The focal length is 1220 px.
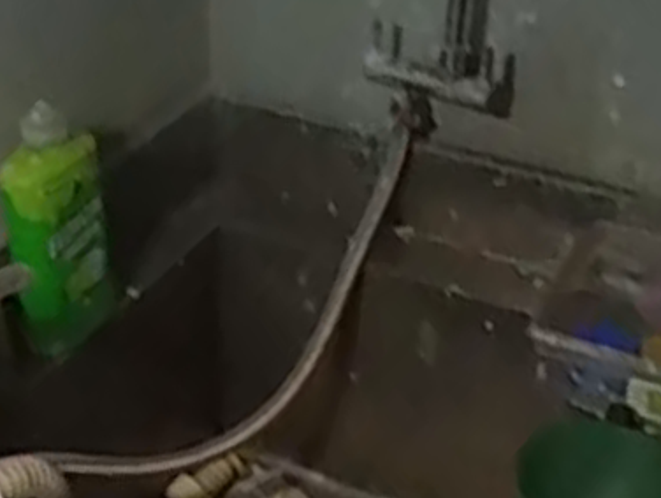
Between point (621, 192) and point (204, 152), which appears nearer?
point (621, 192)

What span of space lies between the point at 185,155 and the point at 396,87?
288 millimetres

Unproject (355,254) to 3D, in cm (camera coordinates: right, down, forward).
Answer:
(2.4, 0.5, 113.4)

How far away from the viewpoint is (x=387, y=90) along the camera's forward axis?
1.15 meters

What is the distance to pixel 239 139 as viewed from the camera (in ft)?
4.08

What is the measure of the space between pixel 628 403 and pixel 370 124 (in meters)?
0.37

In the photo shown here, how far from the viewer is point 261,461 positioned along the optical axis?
131.5 centimetres

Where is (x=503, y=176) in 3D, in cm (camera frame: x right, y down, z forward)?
(15.8, -6.6, 110.3)

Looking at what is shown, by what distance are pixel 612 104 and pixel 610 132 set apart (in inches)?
1.00

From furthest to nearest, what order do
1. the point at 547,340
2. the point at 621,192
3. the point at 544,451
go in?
the point at 621,192 → the point at 547,340 → the point at 544,451

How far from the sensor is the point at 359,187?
1195mm

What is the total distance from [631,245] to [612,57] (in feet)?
0.56

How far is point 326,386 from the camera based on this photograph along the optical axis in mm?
1252

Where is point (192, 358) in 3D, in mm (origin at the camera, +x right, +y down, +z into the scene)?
(-145, 114, 1294)

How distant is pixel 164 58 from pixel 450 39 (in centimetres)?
28.7

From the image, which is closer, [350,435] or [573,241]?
[573,241]

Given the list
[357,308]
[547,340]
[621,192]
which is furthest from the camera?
[357,308]

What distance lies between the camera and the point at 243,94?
1248 mm

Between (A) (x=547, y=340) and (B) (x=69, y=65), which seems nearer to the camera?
(A) (x=547, y=340)

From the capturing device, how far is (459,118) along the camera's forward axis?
44.80 inches

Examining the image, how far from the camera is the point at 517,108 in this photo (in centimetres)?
110.6

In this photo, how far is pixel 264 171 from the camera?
1.25 metres

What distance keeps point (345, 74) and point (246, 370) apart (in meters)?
0.33
